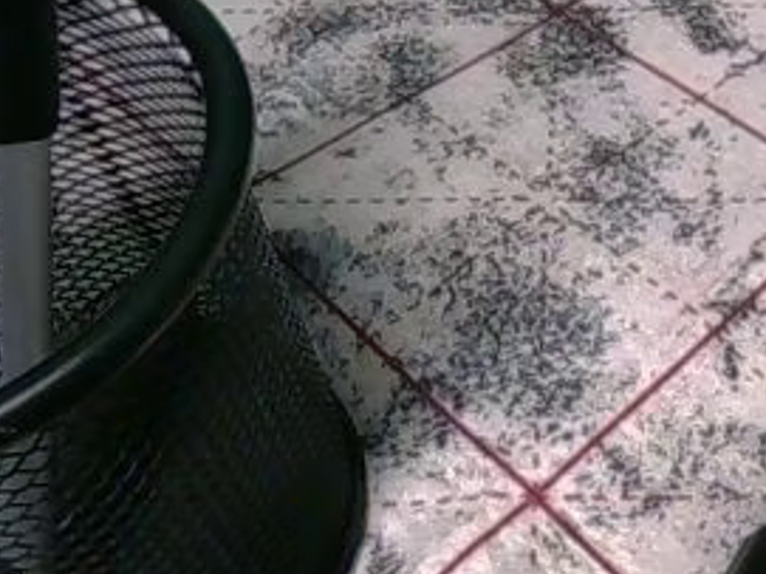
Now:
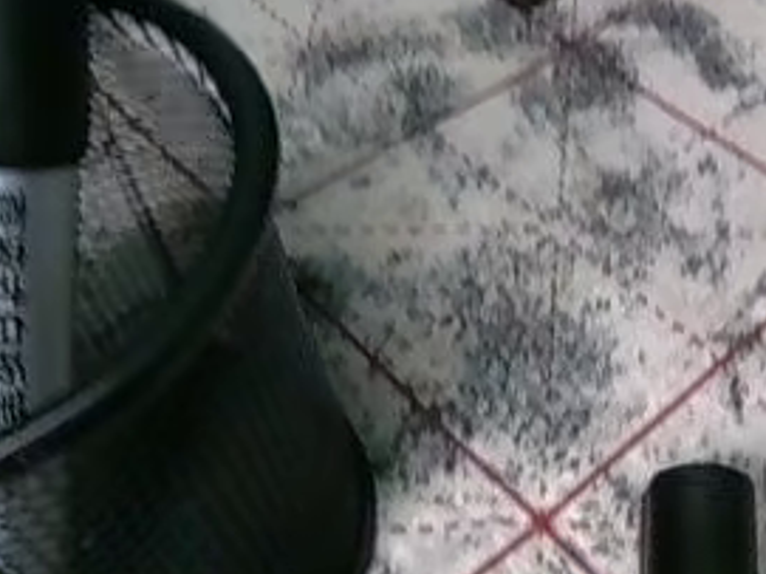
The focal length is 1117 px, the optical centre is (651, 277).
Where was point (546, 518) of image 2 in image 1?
[540, 491]
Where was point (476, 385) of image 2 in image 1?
[466, 358]
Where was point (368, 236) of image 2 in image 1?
[354, 207]
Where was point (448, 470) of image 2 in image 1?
[439, 444]
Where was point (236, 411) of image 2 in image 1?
[216, 386]
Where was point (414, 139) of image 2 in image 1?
[399, 109]
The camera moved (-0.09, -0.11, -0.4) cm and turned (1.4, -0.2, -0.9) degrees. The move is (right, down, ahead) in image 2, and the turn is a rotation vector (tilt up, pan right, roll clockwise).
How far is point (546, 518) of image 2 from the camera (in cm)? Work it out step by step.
In image 1: (540, 491)
Lens distortion: small
Without the rotation = (540, 491) rotated by (-1.4, 0.2, 0.9) degrees = (540, 518)
Shift in x = 540 − 546 = -6 px, too small to triangulate
Depth ≈ 21.1 cm
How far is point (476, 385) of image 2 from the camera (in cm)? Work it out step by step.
In image 1: (466, 358)
Lens distortion: small
Without the rotation = (466, 358) rotated by (-1.4, 0.2, 0.9) degrees = (468, 383)
Shift in x = 468 − 476 = -8 px, too small to triangulate
Depth ≈ 22.7 cm
